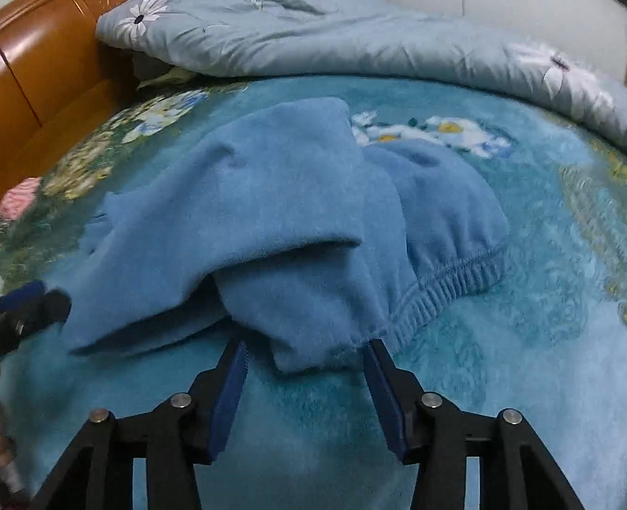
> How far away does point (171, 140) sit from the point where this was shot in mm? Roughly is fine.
366 millimetres.
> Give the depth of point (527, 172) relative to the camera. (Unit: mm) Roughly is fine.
209 millimetres.
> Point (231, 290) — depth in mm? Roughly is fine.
121 millimetres.
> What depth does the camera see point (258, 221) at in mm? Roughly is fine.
116 millimetres.
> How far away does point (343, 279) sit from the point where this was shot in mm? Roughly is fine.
121 millimetres.
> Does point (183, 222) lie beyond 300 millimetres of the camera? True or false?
False.
